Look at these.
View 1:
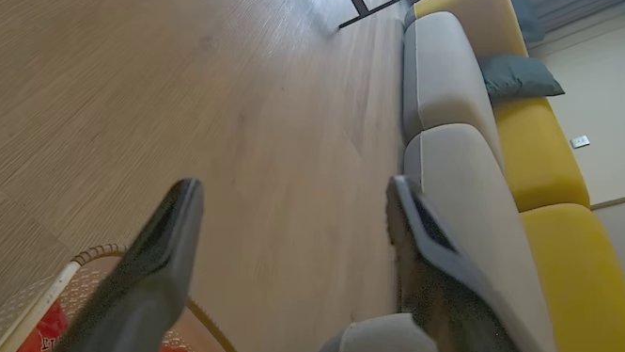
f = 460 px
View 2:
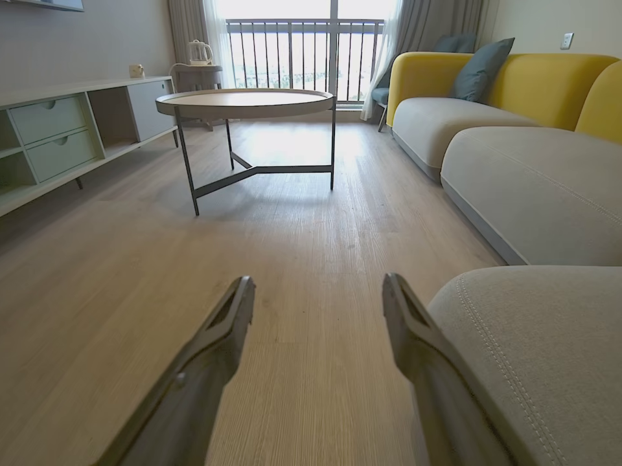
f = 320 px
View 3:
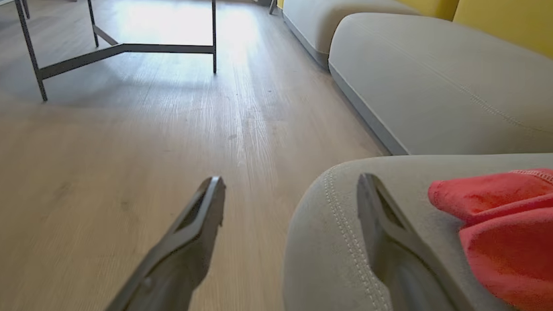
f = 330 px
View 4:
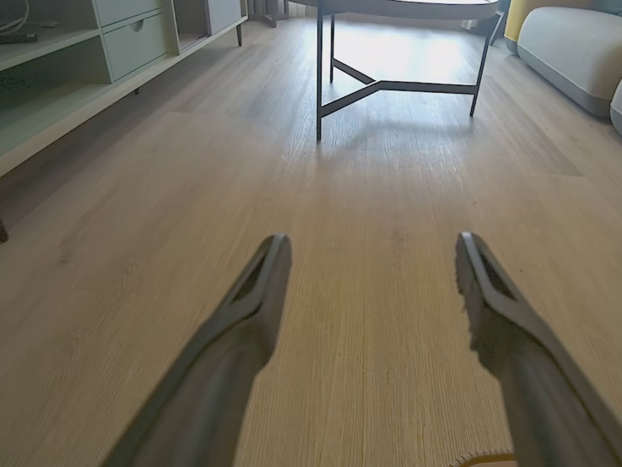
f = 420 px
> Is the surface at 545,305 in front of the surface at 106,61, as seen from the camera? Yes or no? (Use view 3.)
yes
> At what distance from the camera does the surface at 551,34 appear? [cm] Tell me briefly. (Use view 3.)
It's 102 cm away.
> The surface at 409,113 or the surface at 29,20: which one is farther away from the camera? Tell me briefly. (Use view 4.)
The surface at 409,113 is farther.
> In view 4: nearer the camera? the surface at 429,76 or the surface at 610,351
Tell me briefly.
Looks like the surface at 610,351.
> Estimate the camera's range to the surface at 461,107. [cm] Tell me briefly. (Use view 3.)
Its depth is about 70 cm.
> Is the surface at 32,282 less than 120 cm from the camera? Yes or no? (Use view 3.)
yes
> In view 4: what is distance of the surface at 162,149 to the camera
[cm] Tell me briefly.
137 cm, roughly.
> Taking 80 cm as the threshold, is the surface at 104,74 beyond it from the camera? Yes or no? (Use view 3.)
yes
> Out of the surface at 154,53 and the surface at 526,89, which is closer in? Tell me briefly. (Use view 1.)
Should be the surface at 154,53.
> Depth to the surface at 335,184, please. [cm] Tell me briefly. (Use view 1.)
Looks like 127 cm.
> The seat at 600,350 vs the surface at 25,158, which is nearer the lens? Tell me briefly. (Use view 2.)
The seat at 600,350 is closer to the camera.
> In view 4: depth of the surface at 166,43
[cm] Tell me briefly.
It's about 155 cm away.
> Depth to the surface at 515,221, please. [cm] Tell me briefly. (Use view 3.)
Estimated at 22 cm.
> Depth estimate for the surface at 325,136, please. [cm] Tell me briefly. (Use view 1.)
131 cm.
